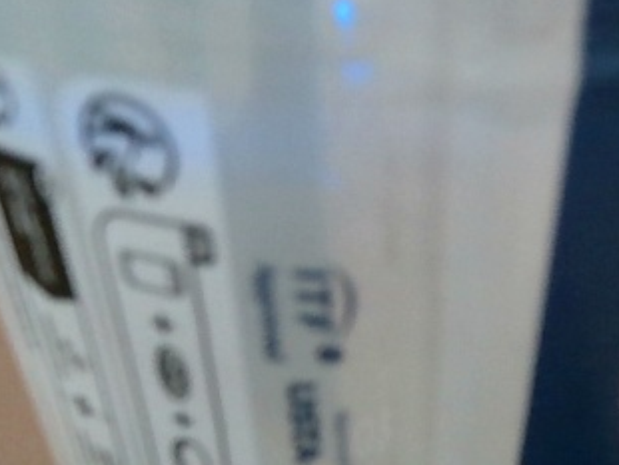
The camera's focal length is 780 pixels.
[request] Need depth of the surface at (x=248, y=400) from the camera. Reply in plain English.
[reply] It's about 71 millimetres away.
[request] Report the depth value at the surface at (x=512, y=114). Reply in plain English.
[reply] The camera is 62 millimetres from the surface at (x=512, y=114).
[request] please estimate depth for the surface at (x=446, y=12)
Reply in plain English.
[reply] Around 60 millimetres.
[request] Give me the range from the camera to the surface at (x=274, y=362). Reply in plain English.
[reply] The camera is 69 millimetres from the surface at (x=274, y=362).
